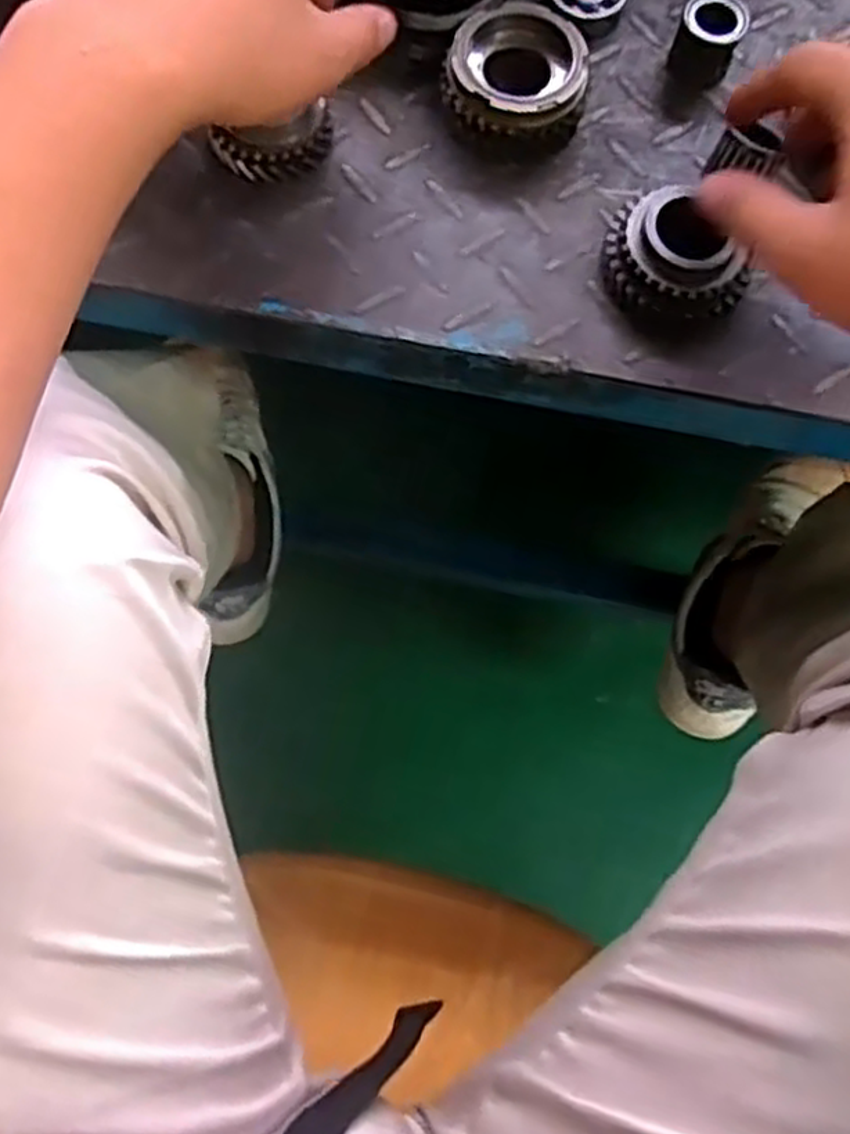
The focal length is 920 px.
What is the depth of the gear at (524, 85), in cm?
42.2
